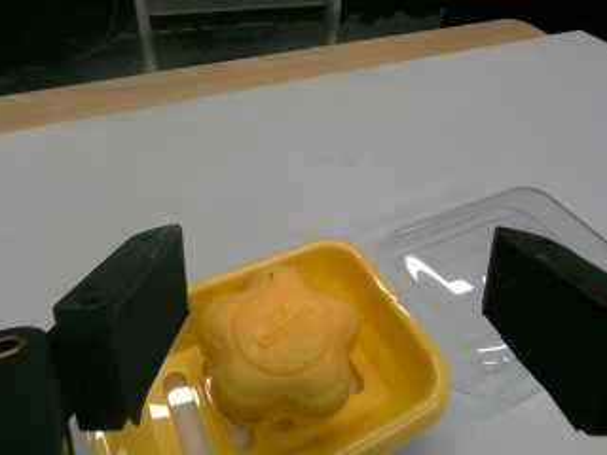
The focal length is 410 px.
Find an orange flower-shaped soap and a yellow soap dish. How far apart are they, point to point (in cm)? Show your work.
Orange flower-shaped soap: pixel (279, 340), depth ~ 15.3 cm
Yellow soap dish: pixel (410, 374), depth ~ 17.0 cm
Offset across the image ~ 5.7 cm
Depth offset = 17.0 - 15.3 = 1.7 cm
Total distance = sqrt(offset across the image**2 + depth offset**2) = sqrt(5.7**2 + 1.7**2) = 5.9 cm
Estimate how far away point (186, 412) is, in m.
0.171
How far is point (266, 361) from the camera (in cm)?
14.7
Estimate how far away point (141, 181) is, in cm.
27.1
